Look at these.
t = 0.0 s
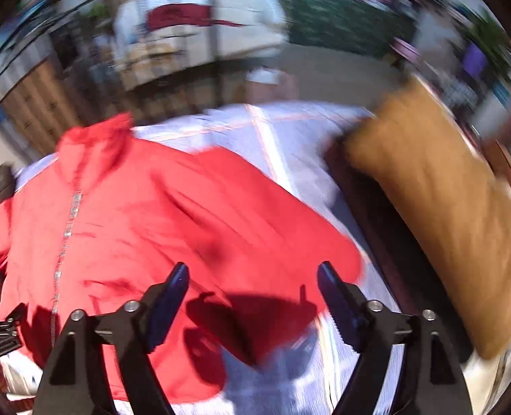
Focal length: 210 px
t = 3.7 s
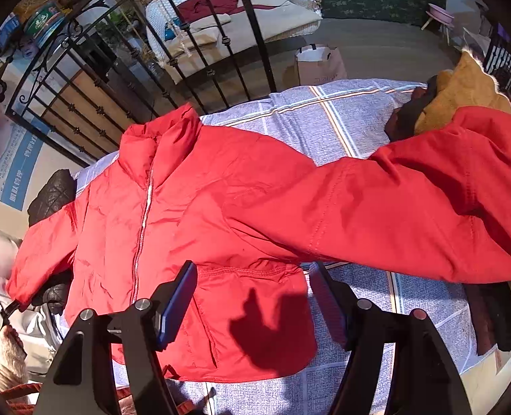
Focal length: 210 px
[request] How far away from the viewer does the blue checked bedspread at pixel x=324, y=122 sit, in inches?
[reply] 14.2 inches
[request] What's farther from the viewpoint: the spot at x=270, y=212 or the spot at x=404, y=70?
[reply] the spot at x=404, y=70
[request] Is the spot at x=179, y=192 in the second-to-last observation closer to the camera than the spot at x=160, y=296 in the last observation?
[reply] no
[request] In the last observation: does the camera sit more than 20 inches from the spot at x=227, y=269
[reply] no
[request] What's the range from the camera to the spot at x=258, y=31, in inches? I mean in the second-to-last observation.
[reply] 39.2 inches
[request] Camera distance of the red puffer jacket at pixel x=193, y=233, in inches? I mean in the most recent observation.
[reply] 10.0 inches
